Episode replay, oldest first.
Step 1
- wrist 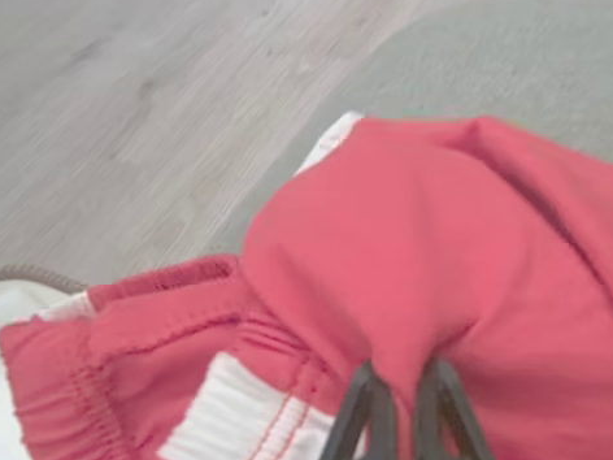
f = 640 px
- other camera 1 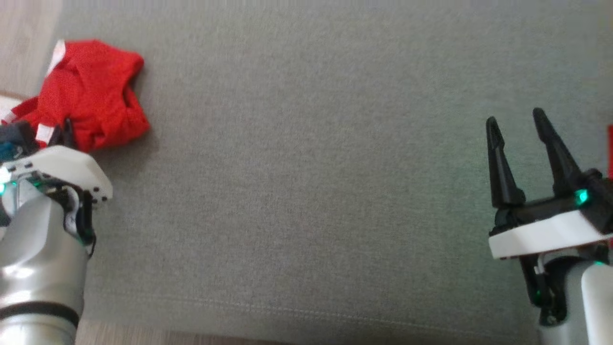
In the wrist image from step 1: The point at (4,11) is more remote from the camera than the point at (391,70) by 0.980 m.
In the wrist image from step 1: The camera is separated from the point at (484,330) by 0.111 m.
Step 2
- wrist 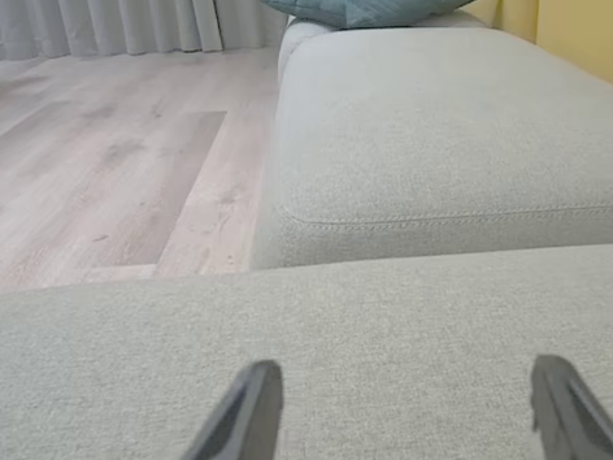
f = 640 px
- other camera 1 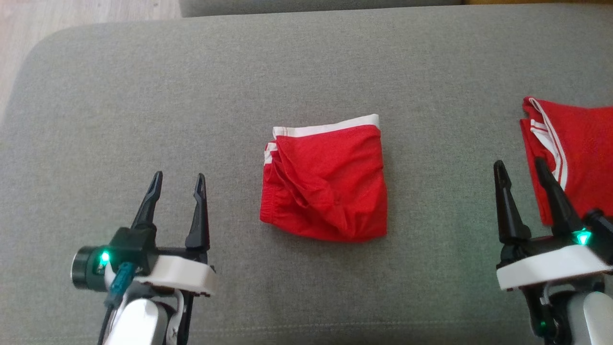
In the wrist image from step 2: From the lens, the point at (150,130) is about 2.253 m away.
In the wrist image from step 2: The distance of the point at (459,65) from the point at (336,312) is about 0.811 m.
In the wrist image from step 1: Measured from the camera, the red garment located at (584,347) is 0.110 m away.
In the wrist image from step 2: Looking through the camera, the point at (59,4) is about 3.677 m away.
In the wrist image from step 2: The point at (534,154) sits 0.666 m from the camera.
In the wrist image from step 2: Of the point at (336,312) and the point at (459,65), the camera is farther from the point at (459,65).
